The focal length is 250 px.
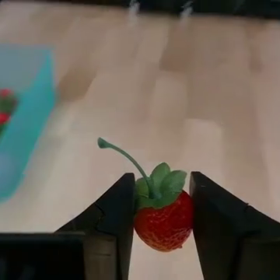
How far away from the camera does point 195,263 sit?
213mm

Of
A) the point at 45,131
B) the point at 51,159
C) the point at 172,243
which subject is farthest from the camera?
the point at 45,131

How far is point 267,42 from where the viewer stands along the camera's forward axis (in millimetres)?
457

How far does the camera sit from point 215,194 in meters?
0.083

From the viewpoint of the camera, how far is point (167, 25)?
1.622 ft

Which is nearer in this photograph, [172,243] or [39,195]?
[172,243]

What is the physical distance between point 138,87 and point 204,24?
0.238 meters

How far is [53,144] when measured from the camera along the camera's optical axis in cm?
29.8

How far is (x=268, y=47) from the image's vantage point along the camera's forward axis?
1.467 feet

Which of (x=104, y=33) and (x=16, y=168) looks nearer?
(x=16, y=168)

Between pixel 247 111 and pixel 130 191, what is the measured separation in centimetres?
29.8

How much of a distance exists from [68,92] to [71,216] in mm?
192

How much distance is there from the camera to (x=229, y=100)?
0.353 metres

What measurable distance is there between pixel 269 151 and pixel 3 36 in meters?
0.483

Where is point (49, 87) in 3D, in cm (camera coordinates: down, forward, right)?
(-6.6, 31.7, -11.5)

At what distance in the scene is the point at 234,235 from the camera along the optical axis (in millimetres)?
60

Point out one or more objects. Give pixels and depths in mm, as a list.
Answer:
- red strawberry (163, 222): 90 mm

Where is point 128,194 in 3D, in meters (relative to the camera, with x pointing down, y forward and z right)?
(0.018, 0.084, -0.004)
